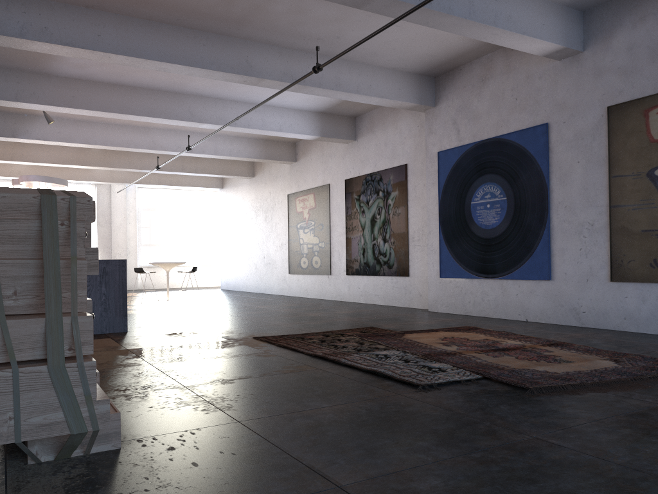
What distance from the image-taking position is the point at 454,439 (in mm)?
2784

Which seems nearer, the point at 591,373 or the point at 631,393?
the point at 631,393

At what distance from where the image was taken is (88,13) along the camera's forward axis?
6822mm

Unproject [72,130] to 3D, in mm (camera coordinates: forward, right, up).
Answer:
(11958, -5893, 2699)

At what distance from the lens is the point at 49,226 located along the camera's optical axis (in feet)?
8.52

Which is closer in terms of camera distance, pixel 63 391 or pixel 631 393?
pixel 63 391

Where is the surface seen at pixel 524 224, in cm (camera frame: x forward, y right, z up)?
(800, 241, 50)

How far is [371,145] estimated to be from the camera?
11691 mm

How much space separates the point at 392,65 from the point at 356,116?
3.17 m

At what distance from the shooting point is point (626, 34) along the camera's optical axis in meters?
6.68

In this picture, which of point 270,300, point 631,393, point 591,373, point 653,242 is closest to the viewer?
point 631,393

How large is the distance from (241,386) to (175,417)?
807mm

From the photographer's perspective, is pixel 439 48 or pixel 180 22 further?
pixel 439 48

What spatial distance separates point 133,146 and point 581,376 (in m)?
11.2

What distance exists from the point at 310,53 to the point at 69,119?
6.39 m

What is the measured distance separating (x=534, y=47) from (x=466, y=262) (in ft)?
11.0

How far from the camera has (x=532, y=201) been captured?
7.88 m

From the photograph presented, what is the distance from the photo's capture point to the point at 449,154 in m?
9.32

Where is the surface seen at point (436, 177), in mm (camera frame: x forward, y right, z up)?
(9619, 1408, 1389)

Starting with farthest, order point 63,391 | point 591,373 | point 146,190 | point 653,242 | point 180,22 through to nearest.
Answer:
point 146,190, point 180,22, point 653,242, point 591,373, point 63,391

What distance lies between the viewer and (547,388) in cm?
382

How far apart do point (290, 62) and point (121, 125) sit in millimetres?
5951

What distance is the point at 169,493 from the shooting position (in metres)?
2.18
